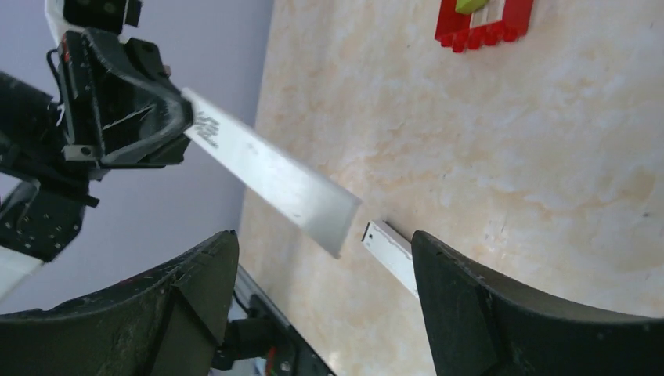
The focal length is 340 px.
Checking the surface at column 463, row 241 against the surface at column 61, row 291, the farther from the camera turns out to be the surface at column 61, row 291.
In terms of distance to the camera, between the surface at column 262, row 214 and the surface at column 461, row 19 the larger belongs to the surface at column 262, row 214.
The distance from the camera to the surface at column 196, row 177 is 0.761 m.
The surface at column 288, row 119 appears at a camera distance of 0.608 m.
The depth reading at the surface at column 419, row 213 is 0.332 m.
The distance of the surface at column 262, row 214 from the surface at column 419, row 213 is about 0.400 m.
